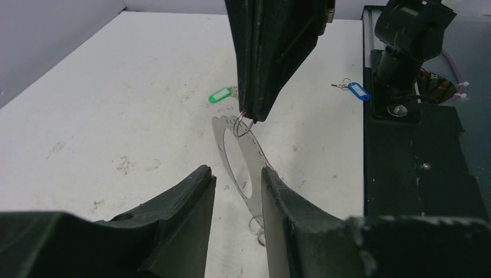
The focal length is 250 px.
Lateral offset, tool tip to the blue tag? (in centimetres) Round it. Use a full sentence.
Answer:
The side-to-side move that centers the gripper on the blue tag is 20 cm to the right.
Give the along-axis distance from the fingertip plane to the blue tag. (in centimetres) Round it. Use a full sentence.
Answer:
The approach-axis offset between the TCP and the blue tag is 28 cm.
